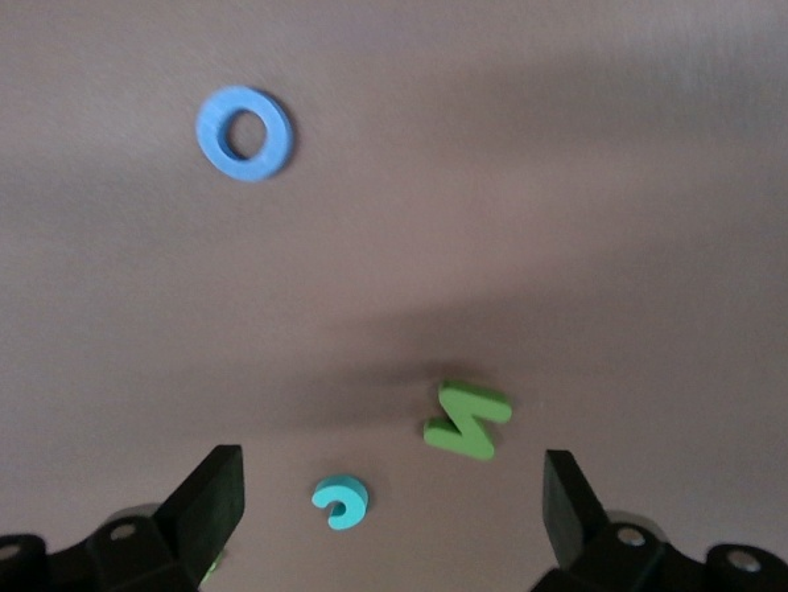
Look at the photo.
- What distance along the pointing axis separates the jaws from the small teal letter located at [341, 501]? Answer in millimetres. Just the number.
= 64
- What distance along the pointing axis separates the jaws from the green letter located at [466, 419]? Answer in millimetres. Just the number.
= 52
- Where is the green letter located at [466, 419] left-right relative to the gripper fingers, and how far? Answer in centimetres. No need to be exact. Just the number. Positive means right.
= 3
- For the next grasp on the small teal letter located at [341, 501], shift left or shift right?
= left
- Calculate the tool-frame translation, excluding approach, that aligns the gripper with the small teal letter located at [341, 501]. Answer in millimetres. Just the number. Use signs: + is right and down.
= -29, 44
